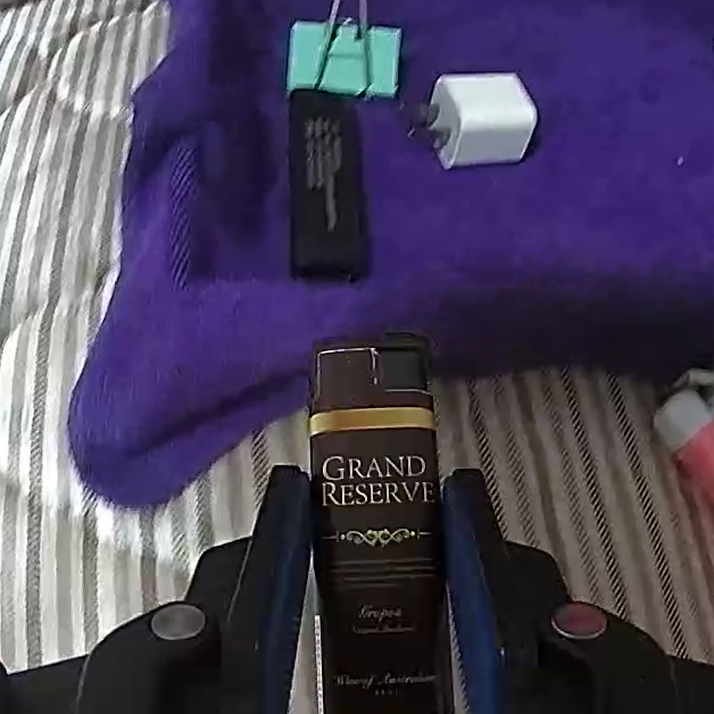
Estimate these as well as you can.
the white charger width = 38 mm
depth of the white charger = 227 mm
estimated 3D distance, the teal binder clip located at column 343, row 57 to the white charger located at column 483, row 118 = 63 mm
